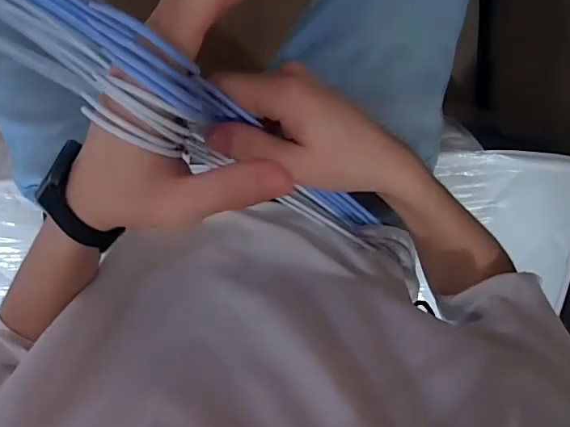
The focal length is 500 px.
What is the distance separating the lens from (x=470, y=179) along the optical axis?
60.9 cm

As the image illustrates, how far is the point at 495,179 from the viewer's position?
60.6 cm

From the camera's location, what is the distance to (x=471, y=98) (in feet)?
3.638

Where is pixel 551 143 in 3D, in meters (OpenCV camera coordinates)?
(0.498, -0.133, 0.817)

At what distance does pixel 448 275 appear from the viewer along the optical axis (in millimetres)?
401

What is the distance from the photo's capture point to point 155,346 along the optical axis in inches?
11.73

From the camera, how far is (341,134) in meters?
0.295

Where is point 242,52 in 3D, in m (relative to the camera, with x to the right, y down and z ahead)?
(-0.081, -0.345, 1.029)

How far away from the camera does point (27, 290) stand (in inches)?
12.25

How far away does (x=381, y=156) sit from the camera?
31.1cm

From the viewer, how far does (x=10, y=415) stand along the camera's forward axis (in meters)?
0.233

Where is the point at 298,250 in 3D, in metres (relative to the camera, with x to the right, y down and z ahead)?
(0.012, 0.031, 0.422)
